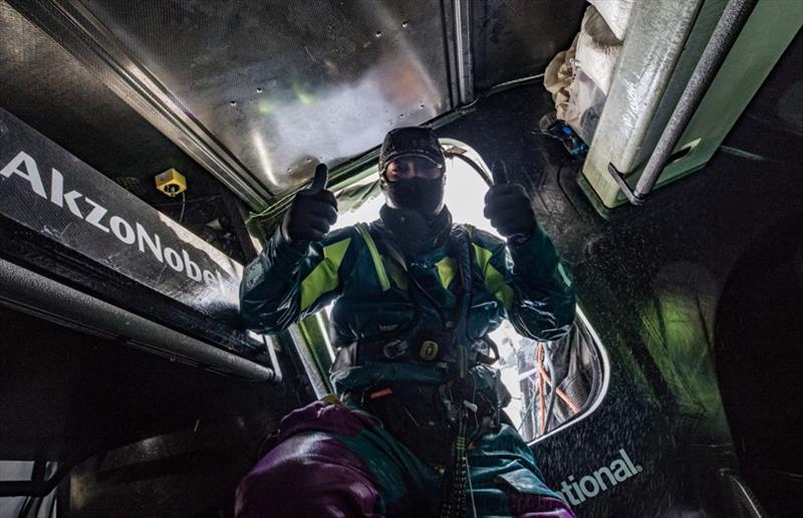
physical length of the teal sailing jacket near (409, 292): 0.8 m
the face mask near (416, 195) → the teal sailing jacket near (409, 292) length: 0.3 m
